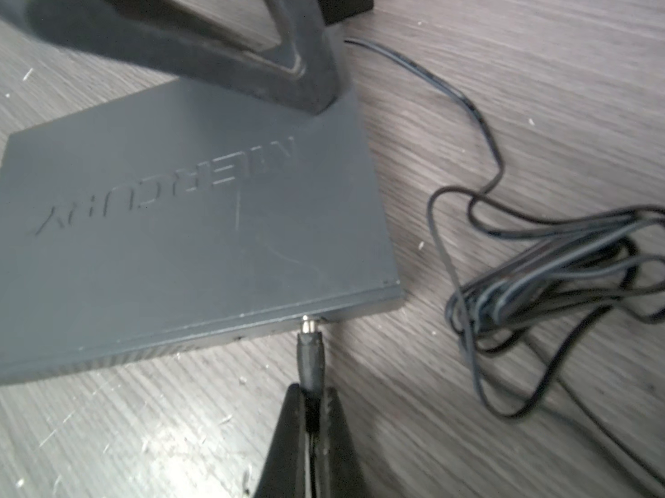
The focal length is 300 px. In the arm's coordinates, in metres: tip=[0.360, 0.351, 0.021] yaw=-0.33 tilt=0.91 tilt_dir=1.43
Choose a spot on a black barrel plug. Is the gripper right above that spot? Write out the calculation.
Black barrel plug: pixel (311, 355)
Where the gripper would land: (325, 401)
Gap right in the image ~ 0.000 m
Gap up in the image ~ 0.013 m
Image right, in the arm's axes = (cos(yaw), sin(yaw)) = (cos(-0.33), sin(-0.33)) = (0.946, -0.324)
Image up, in the arm's axes = (-sin(yaw), cos(yaw)) = (0.324, 0.946)
Move = gap right * image right + gap up * image up = 0.000 * (0.946, -0.324) + 0.013 * (0.324, 0.946) = (0.004, 0.012) m
Target = tip + move = (0.360, 0.351) + (0.004, 0.012) = (0.364, 0.363) m
Distance to move = sqrt(0.004**2 + 0.012**2) = 0.013 m
Lined up (within 0.02 m)? 0.013 < 0.02, so yes
